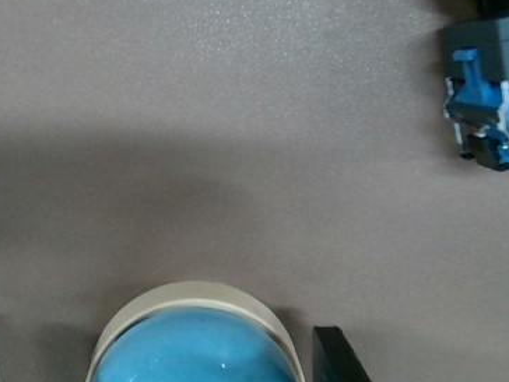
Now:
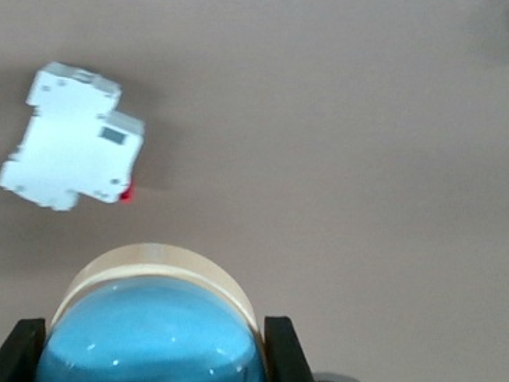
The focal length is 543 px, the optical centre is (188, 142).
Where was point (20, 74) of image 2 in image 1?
out of view
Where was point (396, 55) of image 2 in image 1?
[159, 90]
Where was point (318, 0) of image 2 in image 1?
out of view
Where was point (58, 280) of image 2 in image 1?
out of view
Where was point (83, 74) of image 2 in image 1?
out of view
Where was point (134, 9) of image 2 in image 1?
out of view
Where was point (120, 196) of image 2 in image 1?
out of view
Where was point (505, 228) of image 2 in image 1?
out of view
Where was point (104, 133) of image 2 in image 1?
out of view
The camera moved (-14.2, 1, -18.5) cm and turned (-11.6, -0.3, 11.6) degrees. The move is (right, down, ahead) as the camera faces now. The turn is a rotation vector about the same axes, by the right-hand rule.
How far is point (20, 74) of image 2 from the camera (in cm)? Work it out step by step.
Same point in image 1: out of view, so can't triangulate
Depth by eye ≈ 32.7 cm
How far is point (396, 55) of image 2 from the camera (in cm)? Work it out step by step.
Same point in image 1: (159, 90)
Lens distortion: small
With the camera's turn undone = (159, 90) rotated by (11.6, 0.3, -11.6) degrees = (139, -17)
Shift in x = 139 - 396 = -257 px
Pixels from centre = 139 - 188 = -49 px
Depth = (focal length · move right - pixels from centre · move ahead) / shift = (543 · (-14.2) - (-49) · (-18.5)) / (-257) = (-7710.6 - 906.5) / (-257) = -8617.1 / (-257) = 33.5 cm
